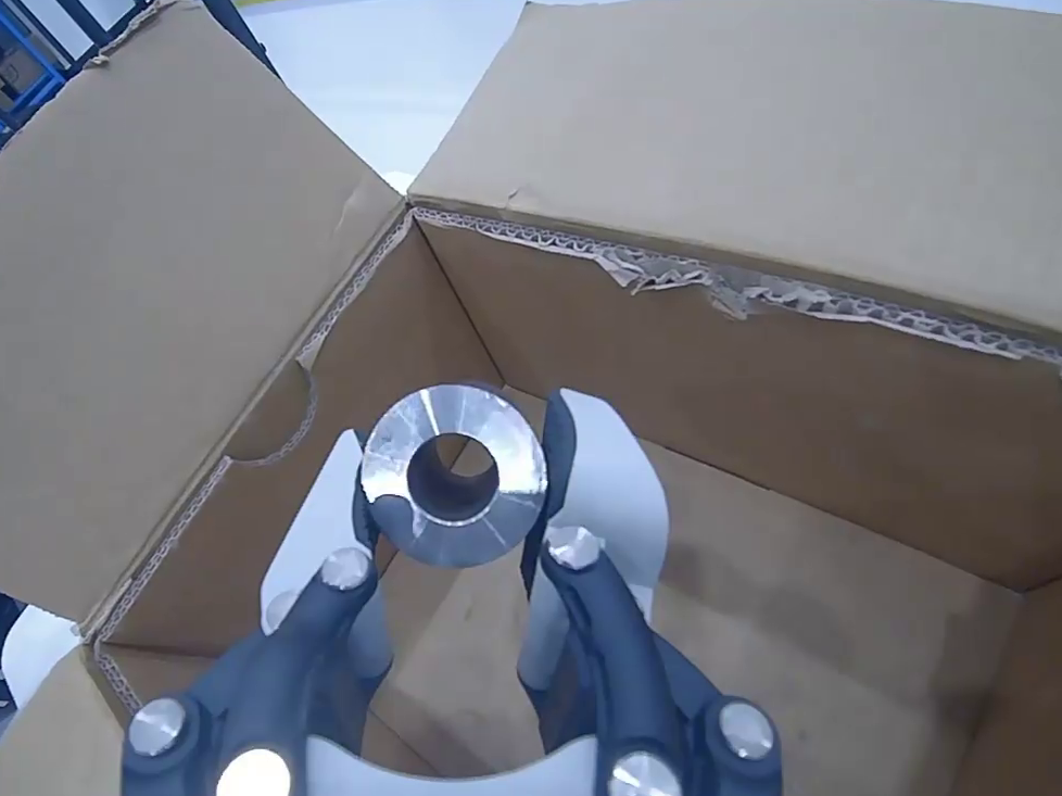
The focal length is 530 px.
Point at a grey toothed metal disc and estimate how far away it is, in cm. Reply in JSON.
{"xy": [440, 517], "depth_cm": 10.5}
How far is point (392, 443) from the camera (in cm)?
10.6
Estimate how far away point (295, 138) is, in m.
0.216
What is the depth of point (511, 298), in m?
0.256
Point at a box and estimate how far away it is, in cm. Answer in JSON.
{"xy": [869, 257], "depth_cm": 14.5}
